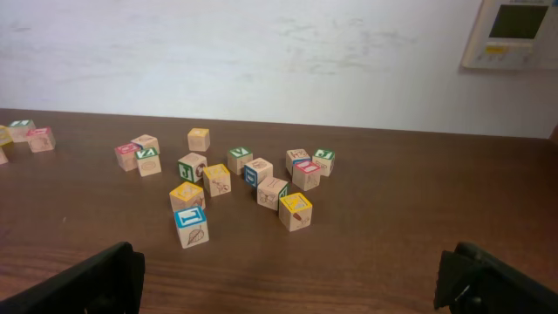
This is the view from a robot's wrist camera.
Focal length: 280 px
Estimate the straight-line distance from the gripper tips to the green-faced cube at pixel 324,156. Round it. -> 35 cm
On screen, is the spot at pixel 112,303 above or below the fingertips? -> below
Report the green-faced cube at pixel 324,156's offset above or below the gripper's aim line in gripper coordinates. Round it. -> down 11 cm
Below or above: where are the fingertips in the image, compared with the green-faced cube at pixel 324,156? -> below
